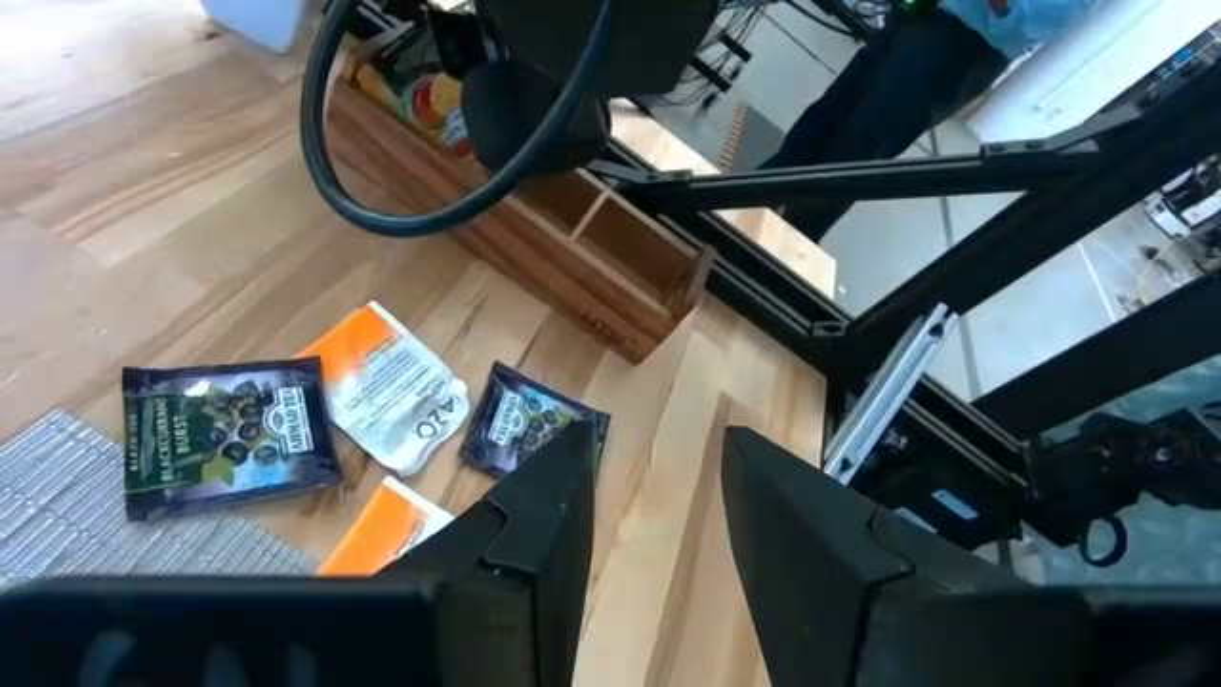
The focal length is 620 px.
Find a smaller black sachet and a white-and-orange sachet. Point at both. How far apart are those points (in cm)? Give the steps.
Smaller black sachet: at (531, 420), depth: about 33.9 cm
White-and-orange sachet: at (392, 390), depth: about 30.6 cm
Difference across the image: about 6.8 cm
Depth difference = 33.9 - 30.6 = 3.3 cm
Total distance = sqrt(difference across the image^2 + depth difference^2) = sqrt(6.8^2 + 3.3^2) = 7.6 cm
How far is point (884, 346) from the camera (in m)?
0.477
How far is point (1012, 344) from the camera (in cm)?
249.2
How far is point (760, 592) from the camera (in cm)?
8.8
